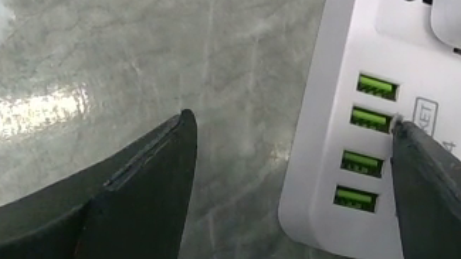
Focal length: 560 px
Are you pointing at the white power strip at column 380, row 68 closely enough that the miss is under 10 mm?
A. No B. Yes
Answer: A
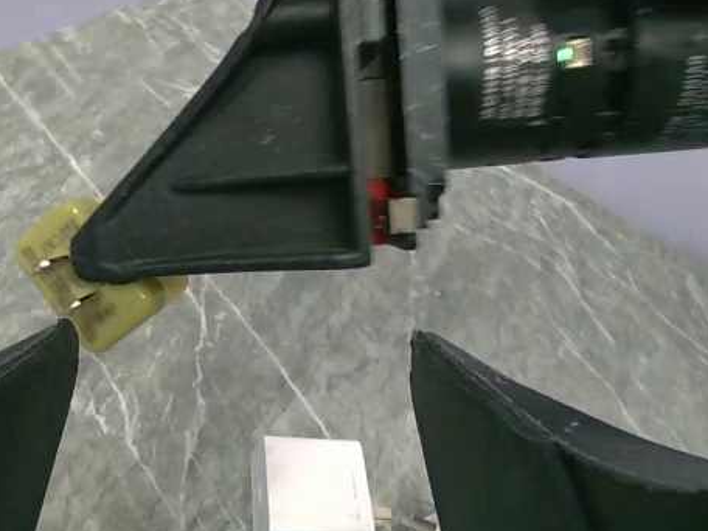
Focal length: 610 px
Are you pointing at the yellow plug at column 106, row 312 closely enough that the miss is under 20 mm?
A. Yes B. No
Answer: B
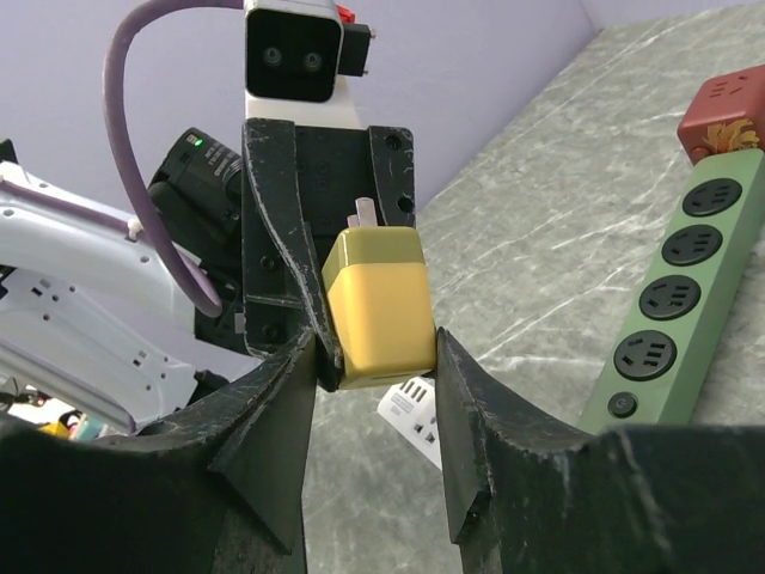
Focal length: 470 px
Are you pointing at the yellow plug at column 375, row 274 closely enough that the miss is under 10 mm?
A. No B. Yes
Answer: A
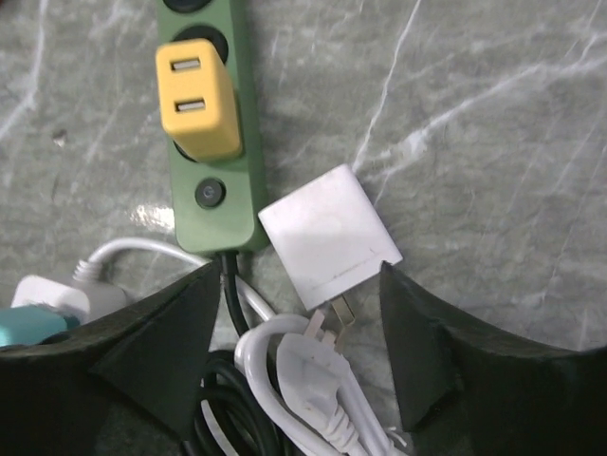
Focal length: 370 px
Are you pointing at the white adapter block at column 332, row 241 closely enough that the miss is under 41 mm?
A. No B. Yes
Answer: B
